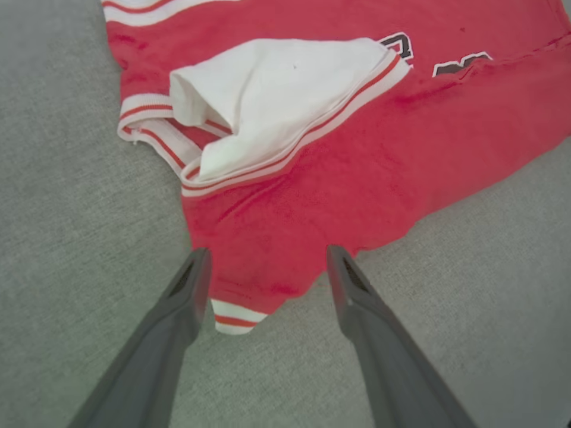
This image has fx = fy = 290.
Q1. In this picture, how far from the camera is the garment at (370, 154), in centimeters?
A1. 19.3 centimeters.

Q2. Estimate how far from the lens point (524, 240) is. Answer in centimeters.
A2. 23.4 centimeters.

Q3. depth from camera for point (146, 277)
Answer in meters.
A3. 0.165 meters.

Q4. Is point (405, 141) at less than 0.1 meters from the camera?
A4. No.

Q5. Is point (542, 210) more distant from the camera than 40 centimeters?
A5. No.

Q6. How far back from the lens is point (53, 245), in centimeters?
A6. 16.1 centimeters.

